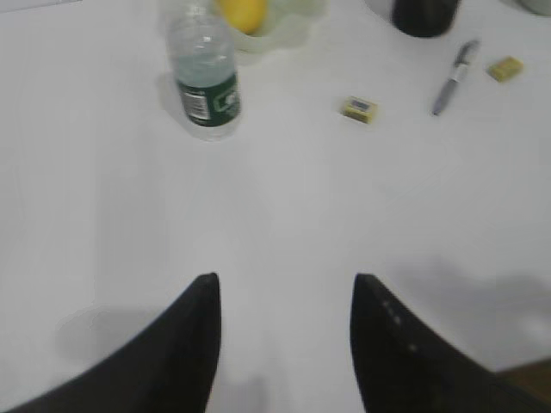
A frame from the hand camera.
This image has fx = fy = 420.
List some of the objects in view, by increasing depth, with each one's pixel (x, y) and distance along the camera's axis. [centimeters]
1. clear plastic bottle: [201, 48], 35.9 cm
2. small yellow block: [364, 111], 45.3 cm
3. small yellow block: [508, 68], 48.4 cm
4. gray pen: [467, 54], 51.0 cm

